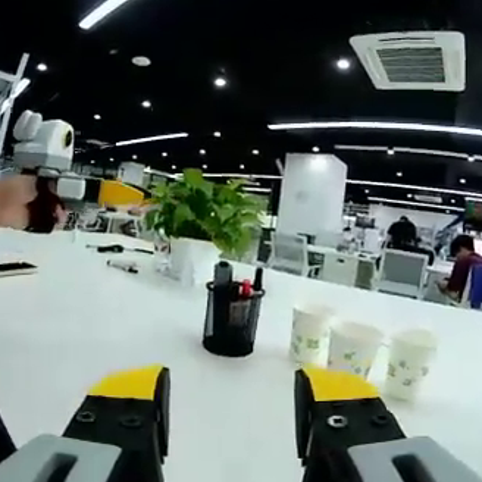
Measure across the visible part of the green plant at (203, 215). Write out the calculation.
True span ≈ 16.8 cm
Opposite edges: (197, 239), (213, 182)
Span in the image = √((213 − 197)² + (239 − 182)²) = 59 px
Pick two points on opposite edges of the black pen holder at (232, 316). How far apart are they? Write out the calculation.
True span ≈ 7.6 cm
Opposite edges: (205, 318), (257, 321)
Span in the image = √((257 − 205)² + (321 − 318)²) = 52 px
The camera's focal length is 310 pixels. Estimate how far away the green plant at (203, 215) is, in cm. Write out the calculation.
Distance from the camera = focal length × true span / span in the image = 310 × 16.8 / 59 = 88.3 cm
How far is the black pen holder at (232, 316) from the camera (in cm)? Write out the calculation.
Distance from the camera = focal length × true span / span in the image = 310 × 7.6 / 52 = 45.3 cm
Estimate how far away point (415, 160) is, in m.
4.837
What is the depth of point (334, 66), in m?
2.878
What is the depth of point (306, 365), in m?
0.420
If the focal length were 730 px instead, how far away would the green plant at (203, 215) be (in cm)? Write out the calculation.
Distance from the camera = focal length × true span / span in the image = 730 × 16.8 / 59 = 207.9 cm
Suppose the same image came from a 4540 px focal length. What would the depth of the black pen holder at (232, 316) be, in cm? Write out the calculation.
Distance from the camera = focal length × true span / span in the image = 4540 × 7.6 / 52 = 663.5 cm
